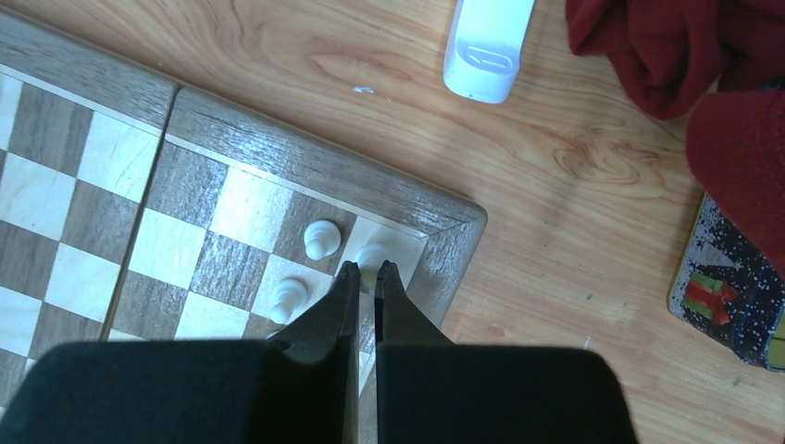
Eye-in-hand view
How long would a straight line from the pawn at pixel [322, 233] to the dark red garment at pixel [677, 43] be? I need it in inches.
6.2
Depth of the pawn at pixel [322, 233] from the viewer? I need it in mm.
168
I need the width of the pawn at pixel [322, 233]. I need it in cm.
1.5
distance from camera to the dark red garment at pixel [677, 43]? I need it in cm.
15.0
